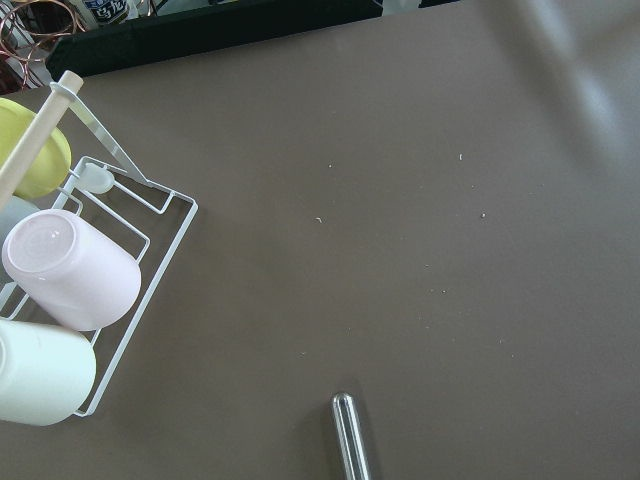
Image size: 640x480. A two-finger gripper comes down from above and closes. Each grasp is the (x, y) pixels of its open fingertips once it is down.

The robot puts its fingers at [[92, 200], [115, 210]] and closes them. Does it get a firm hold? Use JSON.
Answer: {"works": false, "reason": "too_narrow"}

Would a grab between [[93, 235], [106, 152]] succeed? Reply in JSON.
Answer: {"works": true}

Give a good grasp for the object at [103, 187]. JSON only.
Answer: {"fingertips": [[83, 211], [128, 173]]}

